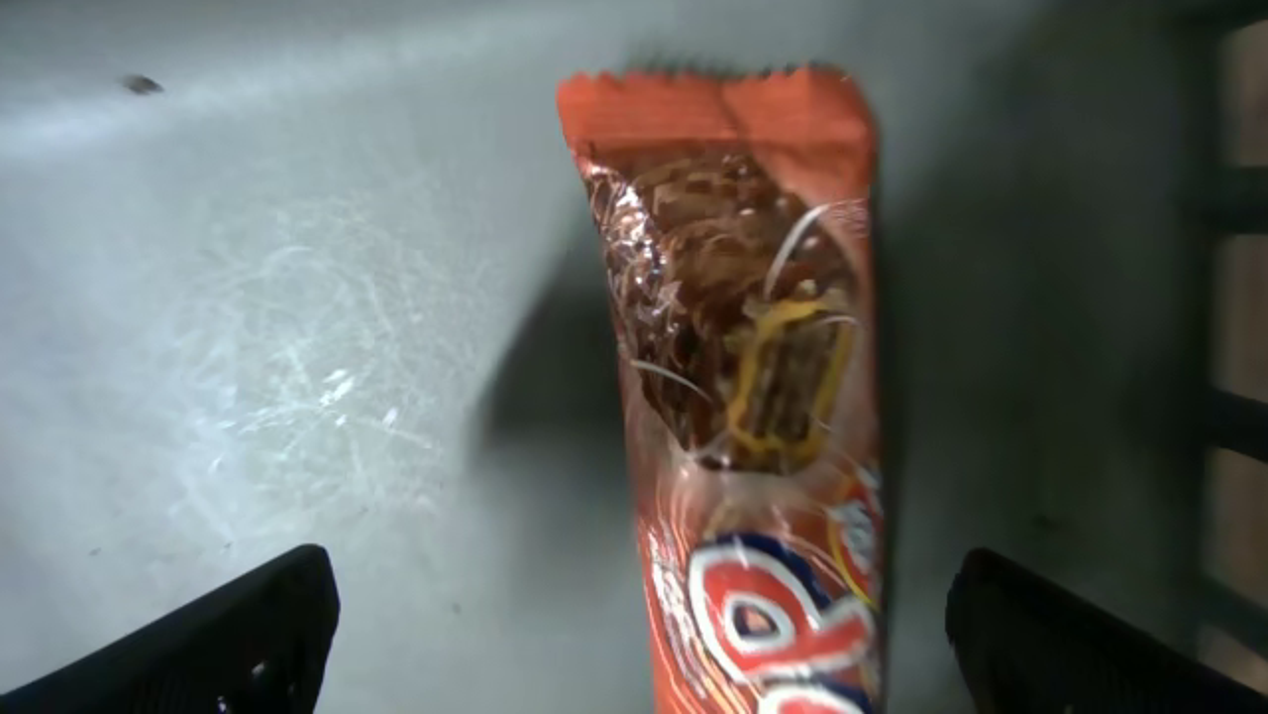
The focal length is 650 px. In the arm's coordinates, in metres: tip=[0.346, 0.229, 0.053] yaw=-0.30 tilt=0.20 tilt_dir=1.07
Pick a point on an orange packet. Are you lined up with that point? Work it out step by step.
Orange packet: pixel (724, 165)
Going straight down, the gripper lands at: (628, 515)
Error right in the image: about 0.014 m
Error up in the image: about 0.060 m
Image right, in the arm's axes = (cos(yaw), sin(yaw)) = (cos(-0.30), sin(-0.30)) = (0.955, -0.296)
Image up, in the arm's axes = (-sin(yaw), cos(yaw)) = (0.296, 0.955)
Move = error right * image right + error up * image up = 0.014 * (0.955, -0.296) + 0.060 * (0.296, 0.955) = (0.031, 0.053) m
Target = tip + move = (0.346, 0.229) + (0.031, 0.053) = (0.377, 0.282) m
Length of the move = sqrt(0.031^2 + 0.053^2) = 0.061 m
Lined up (within 0.02 m)? 0.061 >= 0.02, so no
